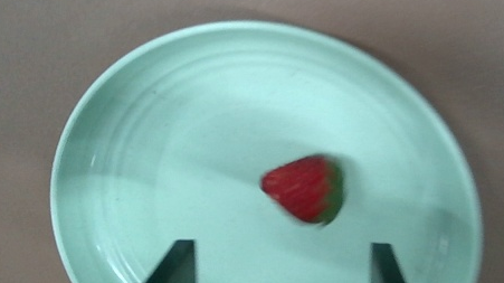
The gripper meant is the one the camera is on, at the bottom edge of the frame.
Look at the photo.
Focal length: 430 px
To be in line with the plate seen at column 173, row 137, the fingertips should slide 2.2 inches to the left.
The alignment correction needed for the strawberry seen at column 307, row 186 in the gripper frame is 0.4 inches to the right and 1.0 inches up.
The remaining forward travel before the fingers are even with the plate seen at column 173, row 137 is 2.0 inches.
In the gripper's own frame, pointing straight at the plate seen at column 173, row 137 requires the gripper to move up.
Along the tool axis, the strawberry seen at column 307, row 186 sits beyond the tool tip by 1.3 inches.
